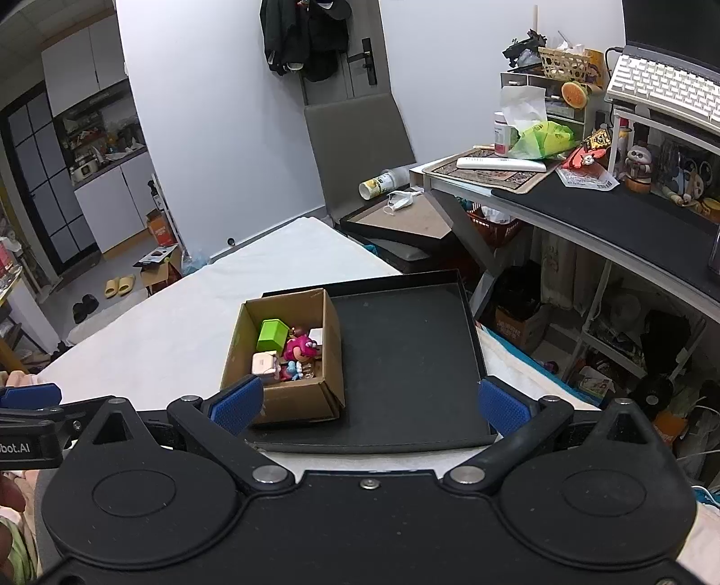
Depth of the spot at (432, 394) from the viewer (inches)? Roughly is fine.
19 inches
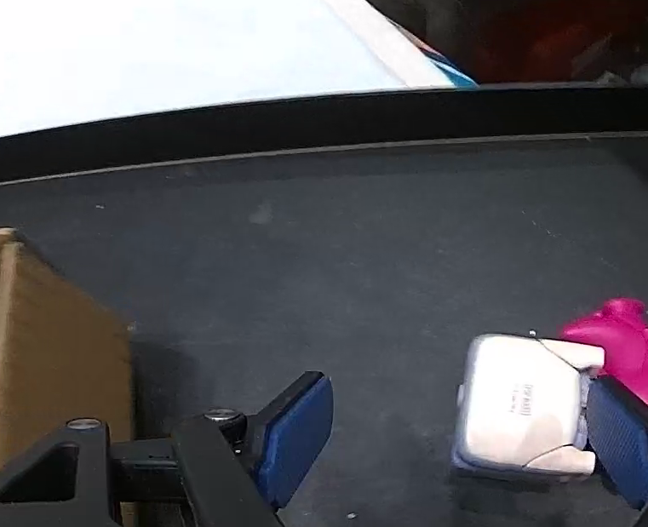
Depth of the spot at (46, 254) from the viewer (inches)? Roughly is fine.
11 inches
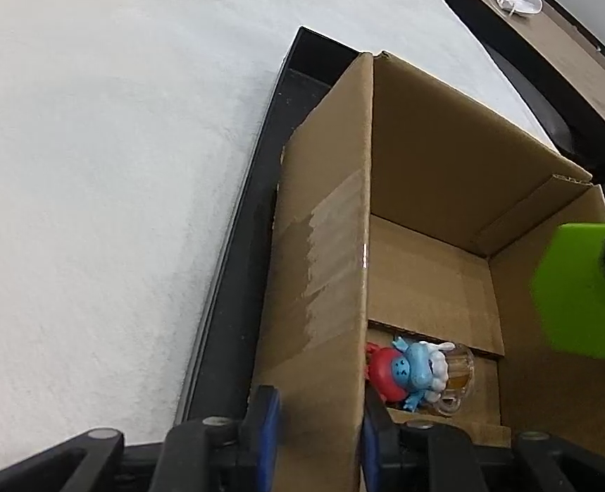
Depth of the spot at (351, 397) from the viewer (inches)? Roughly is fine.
5 inches
